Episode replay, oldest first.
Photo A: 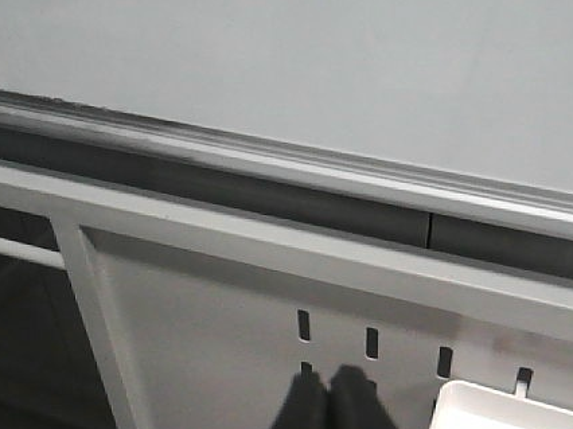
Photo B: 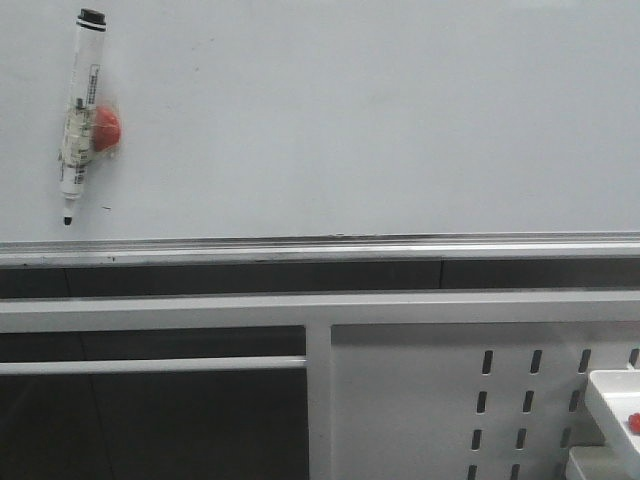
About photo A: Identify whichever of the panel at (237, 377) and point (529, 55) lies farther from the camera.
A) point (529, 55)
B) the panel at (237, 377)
B
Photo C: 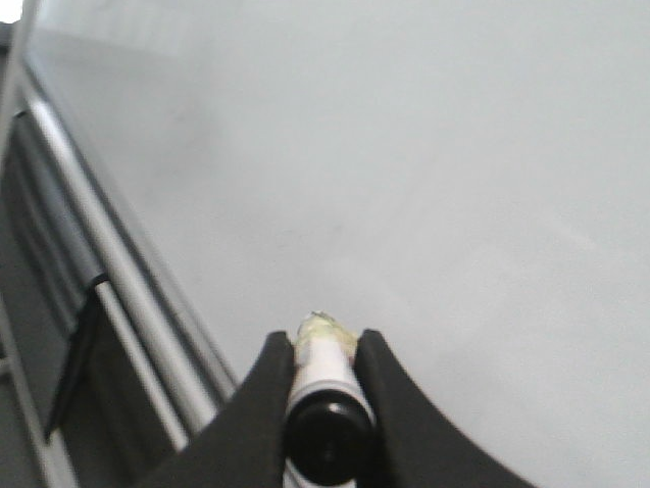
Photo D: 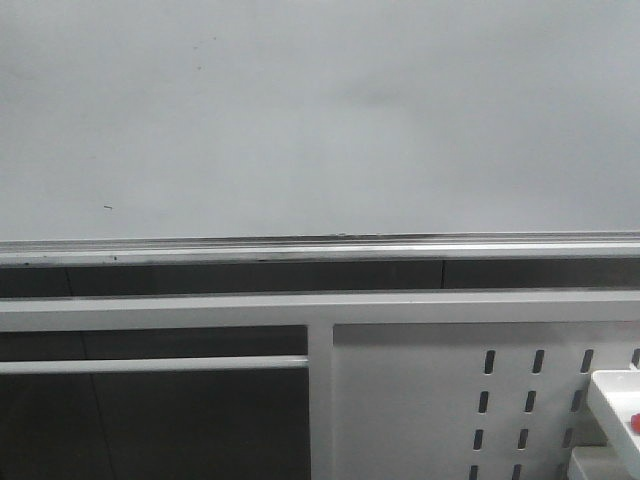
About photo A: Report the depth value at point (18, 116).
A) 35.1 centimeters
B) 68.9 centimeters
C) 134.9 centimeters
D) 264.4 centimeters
A
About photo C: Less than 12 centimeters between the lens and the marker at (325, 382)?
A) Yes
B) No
A
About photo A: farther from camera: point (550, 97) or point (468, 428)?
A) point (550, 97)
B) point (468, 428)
B
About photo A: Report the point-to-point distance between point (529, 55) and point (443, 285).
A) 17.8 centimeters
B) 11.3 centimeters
B
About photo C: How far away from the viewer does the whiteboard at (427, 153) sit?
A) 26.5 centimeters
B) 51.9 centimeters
A
